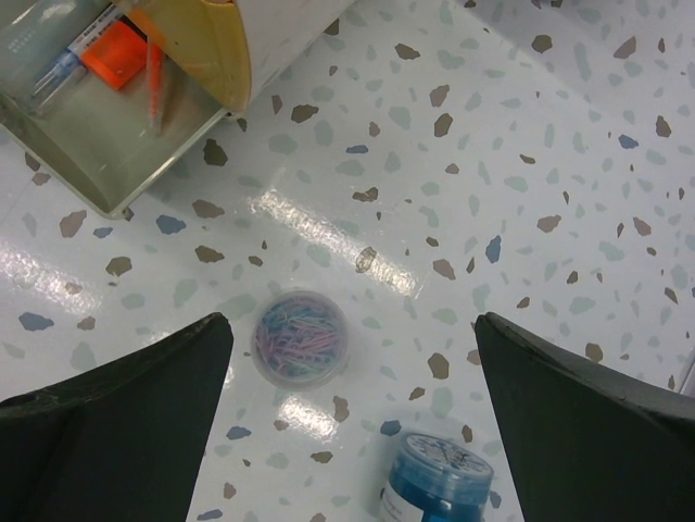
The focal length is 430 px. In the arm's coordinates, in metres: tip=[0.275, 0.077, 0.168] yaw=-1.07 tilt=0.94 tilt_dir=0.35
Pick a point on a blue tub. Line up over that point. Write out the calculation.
Blue tub: pixel (440, 484)
Spot straight below the gripper: (315, 305)
Offset right in the picture ≈ 0.075 m
Offset up in the picture ≈ -0.109 m
Picture right, in the arm's axes = (cos(yaw), sin(yaw)) = (cos(-1.07), sin(-1.07)) = (0.480, -0.877)
Picture up, in the arm's axes = (-sin(yaw), cos(yaw)) = (0.877, 0.480)
Move = offset right × picture right + offset up × picture up = 0.075 × (0.480, -0.877) + (-0.109) × (0.877, 0.480) = (-0.060, -0.118) m
Target = tip + move = (0.275, 0.077) + (-0.060, -0.118) = (0.215, -0.041) m
Distance to move = √((-0.060)² + (-0.118)²) = 0.132 m
Already lined up (within 0.02 m)? 0.132 ≥ 0.02, so no
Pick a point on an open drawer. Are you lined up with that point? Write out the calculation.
Open drawer: pixel (98, 109)
Spot straight below the gripper: (315, 305)
Offset right in the picture ≈ -0.131 m
Offset up in the picture ≈ 0.119 m
Picture right, in the arm's axes = (cos(yaw), sin(yaw)) = (cos(-1.07), sin(-1.07)) = (0.480, -0.877)
Picture up, in the arm's axes = (-sin(yaw), cos(yaw)) = (0.877, 0.480)
Move = offset right × picture right + offset up × picture up = -0.131 × (0.480, -0.877) + 0.119 × (0.877, 0.480) = (0.041, 0.172) m
Target = tip + move = (0.275, 0.077) + (0.041, 0.172) = (0.316, 0.249) m
Distance to move = √(0.041² + 0.172²) = 0.177 m
Lined up (within 0.02 m)? 0.177 ≥ 0.02, so no
